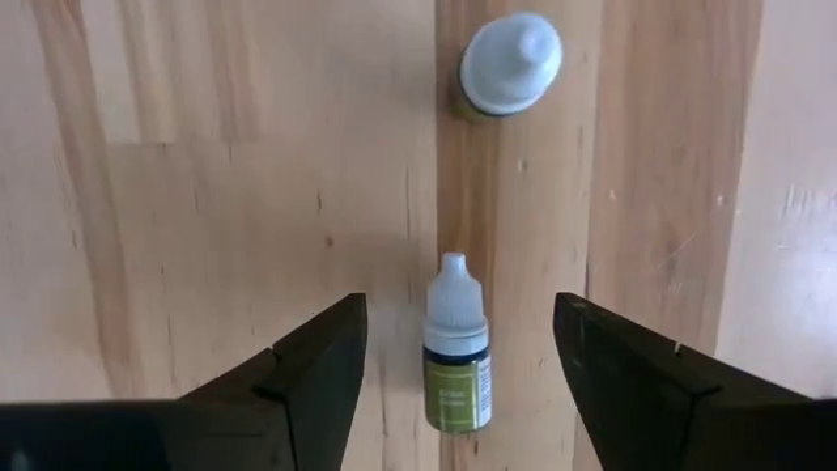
Distance and direction, both horizontal and vertical, from the gripper's aim to the tiny green food coloring bottle near (454, 380) in cm? 0.3 centimetres to the left and 1.8 centimetres down
how far left-right is the upright bottle near (510, 63) relative to the hand
Measure in cm. 0.5 centimetres to the right
